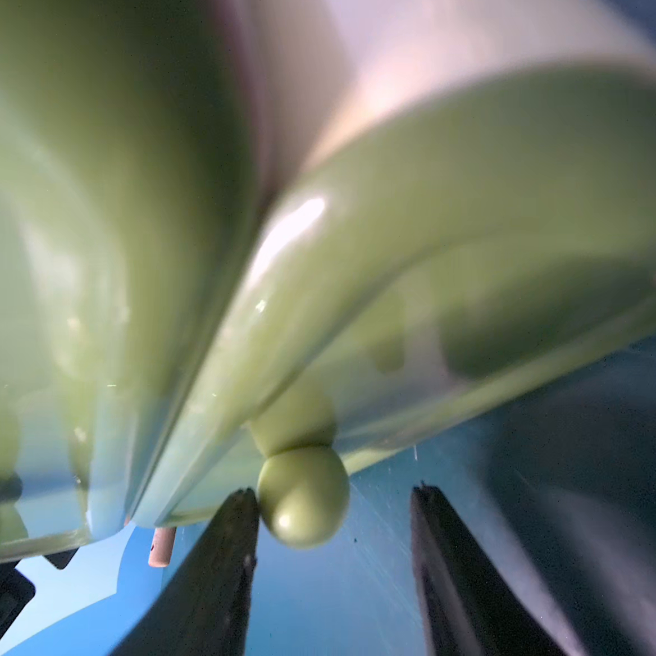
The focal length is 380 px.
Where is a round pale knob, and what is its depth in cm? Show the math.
Pixel: (302, 477)
Opposite edges: (259, 504), (348, 491)
Apparent size = sqrt((348 - 259)**2 + (504 - 491)**2) = 90 px
Physical size ~ 2.2 cm
Depth = focal length * physical size / apparent size = 380 * 2.2 / 90 = 9.3 cm
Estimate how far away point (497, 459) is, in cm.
9.3
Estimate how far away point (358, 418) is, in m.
0.089
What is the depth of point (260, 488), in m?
0.095
